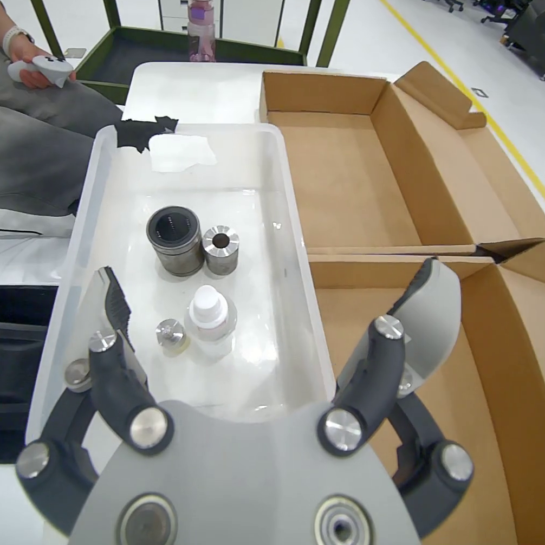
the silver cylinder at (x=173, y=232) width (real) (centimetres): 5
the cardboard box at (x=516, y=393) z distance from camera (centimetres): 23
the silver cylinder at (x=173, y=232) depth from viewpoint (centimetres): 28
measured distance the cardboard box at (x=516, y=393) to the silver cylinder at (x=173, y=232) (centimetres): 39
